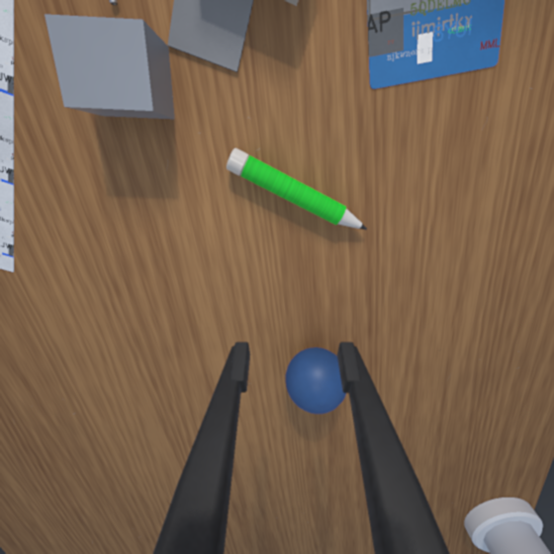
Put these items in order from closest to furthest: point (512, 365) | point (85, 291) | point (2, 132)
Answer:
point (2, 132), point (85, 291), point (512, 365)

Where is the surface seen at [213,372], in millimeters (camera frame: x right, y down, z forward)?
(-65, 97, 293)

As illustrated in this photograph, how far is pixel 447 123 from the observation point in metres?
0.209

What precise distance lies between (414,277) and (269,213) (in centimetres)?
14.0

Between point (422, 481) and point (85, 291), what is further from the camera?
point (422, 481)

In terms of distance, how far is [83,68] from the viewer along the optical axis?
160 millimetres

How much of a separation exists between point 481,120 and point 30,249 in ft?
1.205

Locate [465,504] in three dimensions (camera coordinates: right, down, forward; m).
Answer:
(0.251, 0.302, 0.384)

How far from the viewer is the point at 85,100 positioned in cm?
16.6

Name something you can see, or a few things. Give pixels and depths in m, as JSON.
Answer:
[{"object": "tile", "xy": [211, 30], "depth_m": 0.184}, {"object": "ball", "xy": [315, 381], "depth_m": 0.236}, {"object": "card", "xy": [430, 39], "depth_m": 0.189}, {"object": "block", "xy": [112, 66], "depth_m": 0.160}, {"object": "marker", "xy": [291, 189], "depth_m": 0.210}]

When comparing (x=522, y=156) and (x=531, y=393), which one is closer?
(x=522, y=156)

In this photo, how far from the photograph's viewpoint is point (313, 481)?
0.362 meters

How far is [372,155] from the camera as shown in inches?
8.53

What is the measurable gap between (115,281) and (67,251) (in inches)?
1.71

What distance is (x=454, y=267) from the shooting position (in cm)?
25.3

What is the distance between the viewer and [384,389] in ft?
1.001

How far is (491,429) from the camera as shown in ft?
1.085

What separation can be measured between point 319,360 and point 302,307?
5.0 cm
